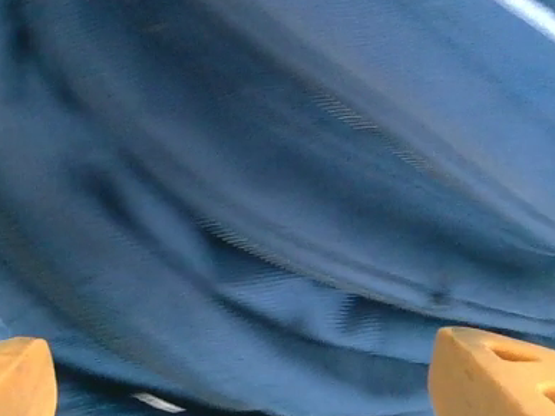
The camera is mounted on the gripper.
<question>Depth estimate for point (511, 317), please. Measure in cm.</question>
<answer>19.6</answer>
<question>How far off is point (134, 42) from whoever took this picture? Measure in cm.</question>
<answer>13.2</answer>
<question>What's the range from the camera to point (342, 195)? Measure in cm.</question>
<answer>15.5</answer>
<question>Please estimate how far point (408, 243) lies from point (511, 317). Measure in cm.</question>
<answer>5.7</answer>
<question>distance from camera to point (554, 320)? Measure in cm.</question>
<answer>21.0</answer>
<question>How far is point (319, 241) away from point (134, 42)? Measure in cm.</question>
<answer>7.0</answer>
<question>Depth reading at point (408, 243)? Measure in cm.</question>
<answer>16.5</answer>
